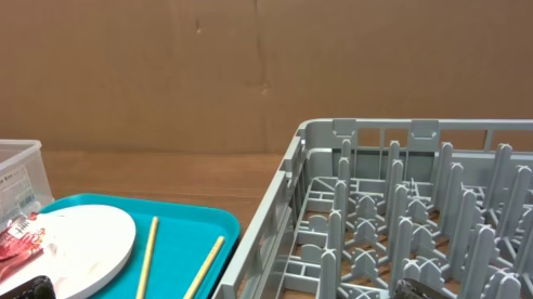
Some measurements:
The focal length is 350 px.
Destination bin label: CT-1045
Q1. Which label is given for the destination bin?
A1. The destination bin label is CT-1045.

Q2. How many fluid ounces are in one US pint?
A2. One US pint is 16 US fluid ounces.

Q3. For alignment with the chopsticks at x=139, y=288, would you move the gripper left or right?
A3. left

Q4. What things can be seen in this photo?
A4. Grey dish rack, teal tray, white plate, two thin sticks, clear plastic container, red and white item

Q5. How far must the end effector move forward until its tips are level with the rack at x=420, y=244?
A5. 21.2 cm

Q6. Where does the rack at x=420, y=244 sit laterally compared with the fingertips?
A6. right by 19.5 cm

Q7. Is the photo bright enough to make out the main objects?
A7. Yes, the scene is evenly lit and the main objects are easy to make out.

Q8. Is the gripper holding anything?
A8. No, the gripper does not appear to be holding anything.

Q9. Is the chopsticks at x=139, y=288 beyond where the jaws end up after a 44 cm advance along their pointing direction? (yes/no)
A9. no

